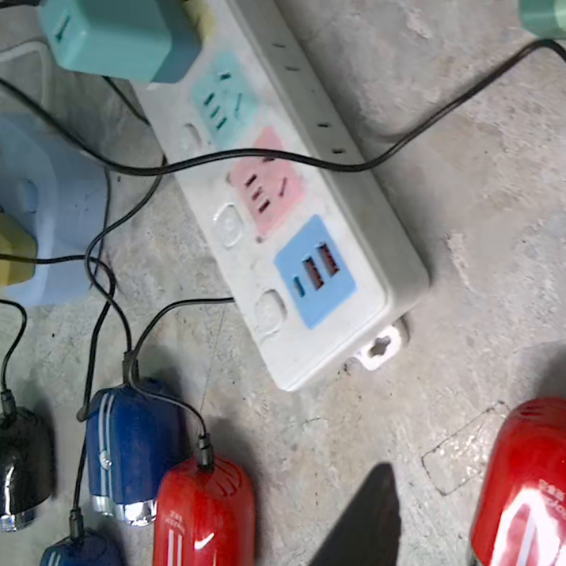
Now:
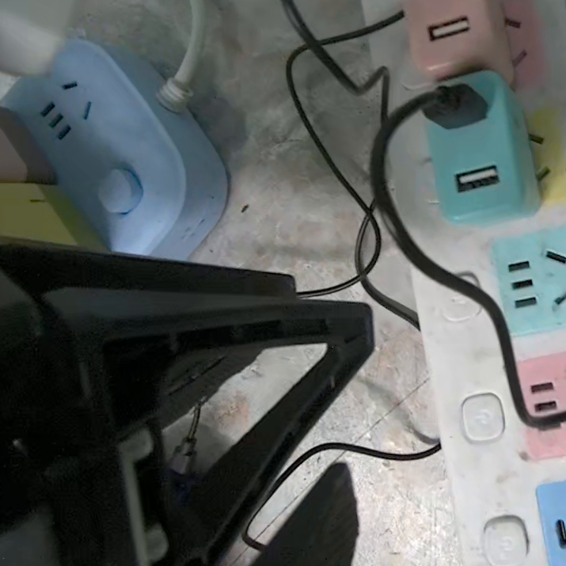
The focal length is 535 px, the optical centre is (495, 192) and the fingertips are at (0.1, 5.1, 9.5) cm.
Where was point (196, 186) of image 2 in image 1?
[68, 172]
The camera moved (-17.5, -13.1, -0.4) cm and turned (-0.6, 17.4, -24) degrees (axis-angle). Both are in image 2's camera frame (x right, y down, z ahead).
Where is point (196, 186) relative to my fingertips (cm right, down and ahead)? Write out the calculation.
Match in image 1: (68, 172)
Lens distortion: small
With the camera's turn undone = (68, 172) rotated by (0.6, -17.4, 24) degrees = (-220, -122)
Parallax in x = -220 - 196 = -416 px
Pixels from centre = -220 - 495 = -715 px
Depth = (focal length × move right - pixels from centre × move ahead) / parallax = (535 × (-17.5) - (-715) × (-0.4)) / (-416) = (-9362.5 - 286) / (-416) = -9648.5 / (-416) = 23.2 cm
Right of the camera = (x - centre x) × depth / focal length = (196 - 495) × 23.2 / 535 = -13.0 cm
Down from the camera = (y - centre y) × depth / focal length = (186 - 192) × 23.2 / 535 = -0.3 cm
Offset = (right, down, depth) - fingertips = (-13.0, -0.3, 23.2) - (0.1, 5.1, 9.5) = (-13.1, -5.4, 13.7) cm
If I closed now, would that point be between the fingertips? no
